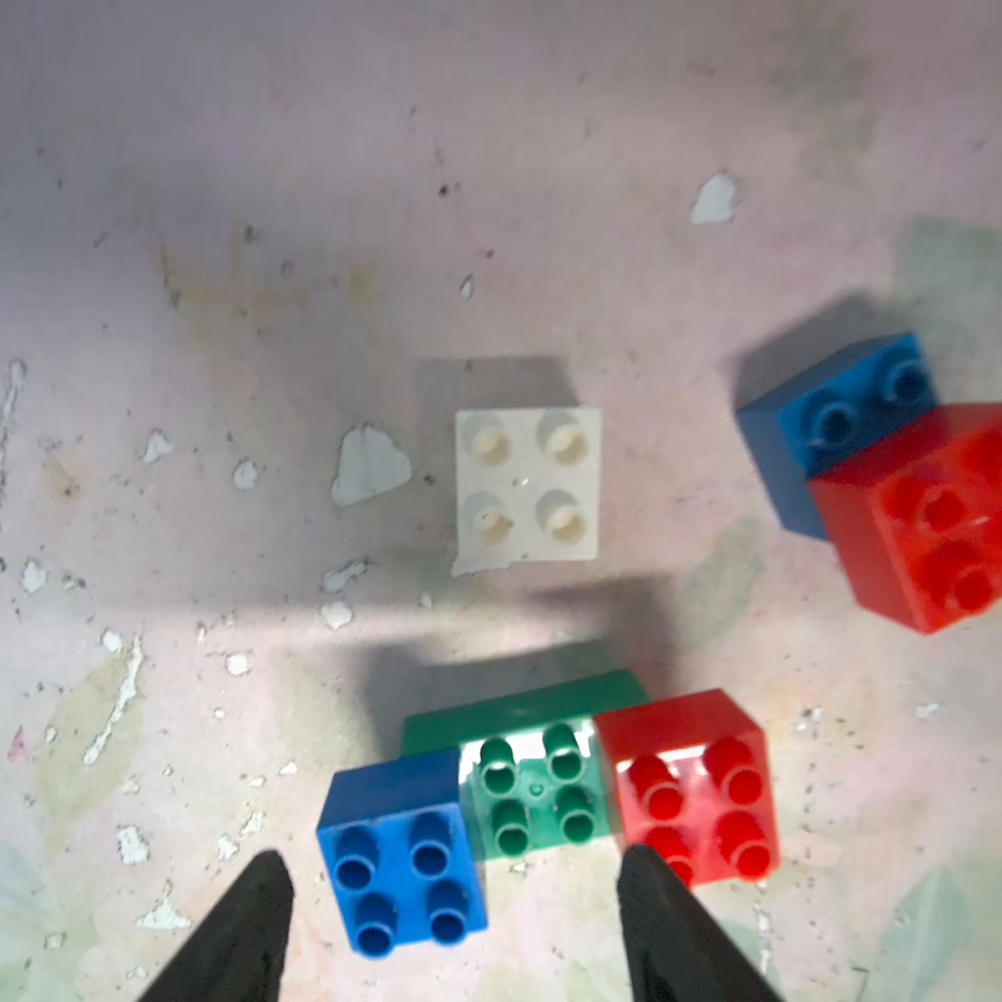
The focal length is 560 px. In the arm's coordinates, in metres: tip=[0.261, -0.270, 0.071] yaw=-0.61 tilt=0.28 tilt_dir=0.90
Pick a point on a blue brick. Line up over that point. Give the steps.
Blue brick: at (396, 843)
Spot straight below the gripper: (450, 691)
Error right in the picture ≈ -0.012 m
Error up in the picture ≈ -0.016 m
Picture right, in the arm's axes = (cos(yaw), sin(yaw)) = (cos(-0.61), sin(-0.61)) = (0.820, -0.573)
Picture up, in the arm's axes = (-sin(yaw), cos(yaw)) = (0.573, 0.820)
Move = error right × picture right + error up × picture up = -0.012 × (0.820, -0.573) + (-0.016) × (0.573, 0.820) = (-0.019, -0.006) m
Target = tip + move = (0.261, -0.270) + (-0.019, -0.006) = (0.242, -0.276) m
Distance to move = √((-0.019)² + (-0.006)²) = 0.01992 m
Lined up before the move (within 0.02 m)? 0.01992 < 0.02, so yes
